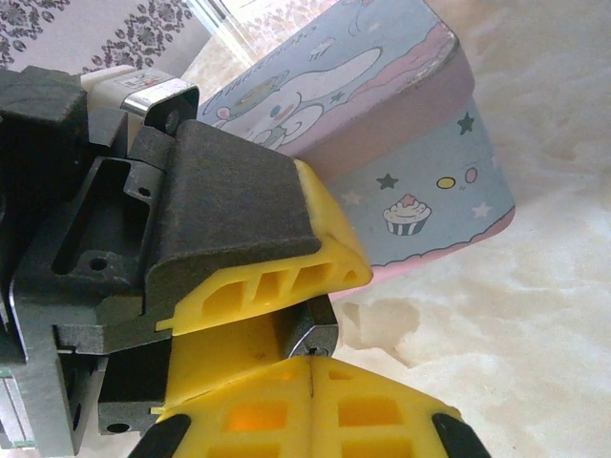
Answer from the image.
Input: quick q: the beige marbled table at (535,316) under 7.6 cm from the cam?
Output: no
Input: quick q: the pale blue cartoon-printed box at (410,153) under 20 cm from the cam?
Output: yes
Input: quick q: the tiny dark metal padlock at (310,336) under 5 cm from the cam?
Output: no
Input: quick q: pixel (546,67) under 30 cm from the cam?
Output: yes
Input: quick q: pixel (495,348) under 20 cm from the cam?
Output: yes
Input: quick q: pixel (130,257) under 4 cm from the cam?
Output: no
